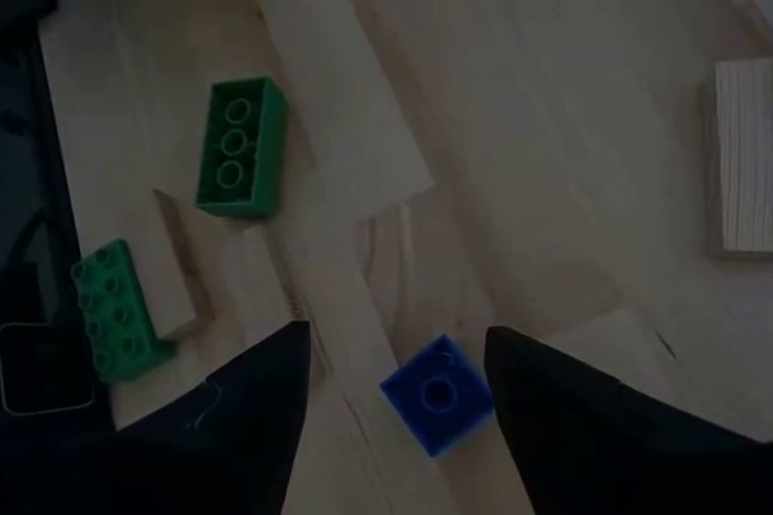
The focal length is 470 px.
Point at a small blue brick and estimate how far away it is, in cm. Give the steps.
Position in the image: (435, 391)
Endpoints: (411, 360), (466, 431)
Size in the image = √((466 - 411)² + (431 - 360)²) = 90 px
Physical size ≈ 3.2 cm
Depth = focal length × physical size / size in the image = 470 × 3.2 / 90 = 16.7 cm
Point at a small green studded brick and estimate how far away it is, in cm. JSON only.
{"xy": [128, 349], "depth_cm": 22.0}
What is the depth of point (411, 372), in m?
0.18
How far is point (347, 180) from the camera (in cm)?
22.4
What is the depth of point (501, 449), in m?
0.18
